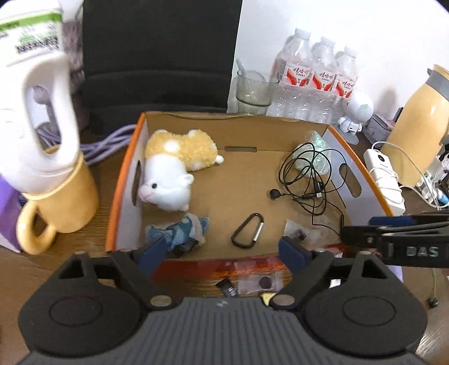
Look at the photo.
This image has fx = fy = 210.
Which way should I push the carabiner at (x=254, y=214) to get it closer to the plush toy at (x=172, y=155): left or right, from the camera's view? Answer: left
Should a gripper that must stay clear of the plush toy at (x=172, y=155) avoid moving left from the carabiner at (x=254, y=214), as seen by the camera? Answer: yes
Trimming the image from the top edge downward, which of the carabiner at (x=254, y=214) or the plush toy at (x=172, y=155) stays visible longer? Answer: the carabiner
